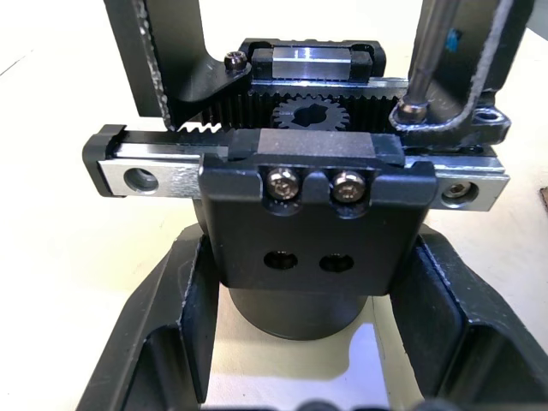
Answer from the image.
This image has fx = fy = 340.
camera to the spot at <26, 182> distance pls
I need it in mm. Reply in plain English. Answer: Approximately 152 millimeters.
camera to the spot at <26, 277> distance pls
I need it in mm. Reply in plain English. Answer: Approximately 116 millimeters.
camera to the spot at <132, 71> distance pls
I need it in mm. Reply in plain English. Answer: Approximately 59 millimeters.
camera to the spot at <343, 318> distance pls
I need it in mm. Reply in plain English. Answer: Approximately 93 millimeters.
camera to the spot at <363, 375> distance pls
I need it in mm. Reply in plain English. Answer: Approximately 93 millimeters.
camera to the spot at <348, 245> distance pls
I need it in mm. Reply in plain English. Answer: Approximately 62 millimeters.
Checking: how far is the spot at <490, 269> from my camera right now (mm)? Reply in plain English. Answer: It's 116 millimeters away.
Please compute the straight-line distance between the spot at <490, 269> and the spot at <26, 182>. I need it in mm. Reply in plain English. Answer: Roughly 194 millimeters in a straight line.
